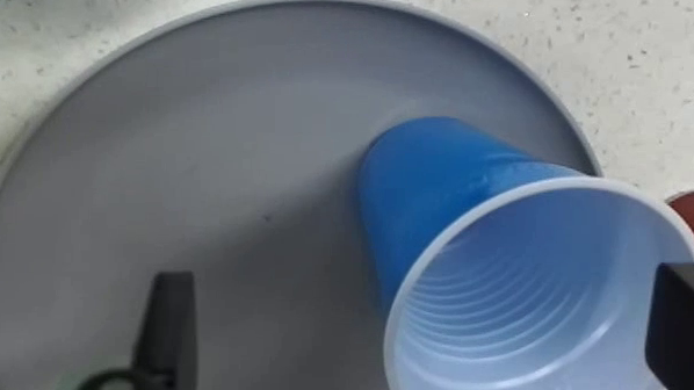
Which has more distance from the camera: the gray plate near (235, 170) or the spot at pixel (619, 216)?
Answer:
the gray plate near (235, 170)
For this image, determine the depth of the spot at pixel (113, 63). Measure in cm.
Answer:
29.4 cm
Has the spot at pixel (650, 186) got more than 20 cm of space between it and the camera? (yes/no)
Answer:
yes
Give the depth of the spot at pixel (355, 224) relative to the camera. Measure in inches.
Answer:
13.7 in
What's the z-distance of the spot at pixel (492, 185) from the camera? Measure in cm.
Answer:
23.2 cm
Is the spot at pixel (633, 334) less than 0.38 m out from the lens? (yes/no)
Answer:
yes
